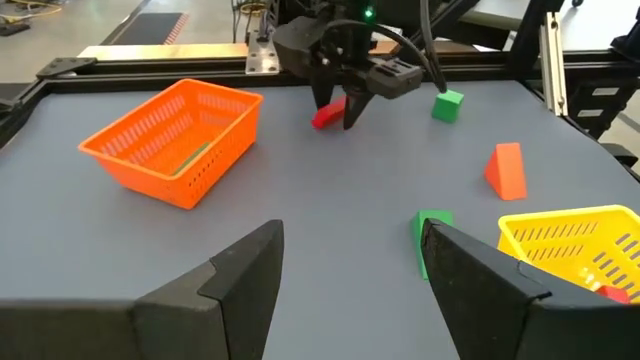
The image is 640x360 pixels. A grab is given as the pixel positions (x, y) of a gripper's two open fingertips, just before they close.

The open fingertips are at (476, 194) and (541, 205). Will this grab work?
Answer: No

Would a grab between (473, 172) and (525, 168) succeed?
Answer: Yes

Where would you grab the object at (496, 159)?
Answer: [[473, 175], [534, 176]]

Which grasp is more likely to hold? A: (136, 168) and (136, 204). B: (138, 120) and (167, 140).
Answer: B

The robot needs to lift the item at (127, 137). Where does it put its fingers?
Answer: [[109, 200], [161, 171]]

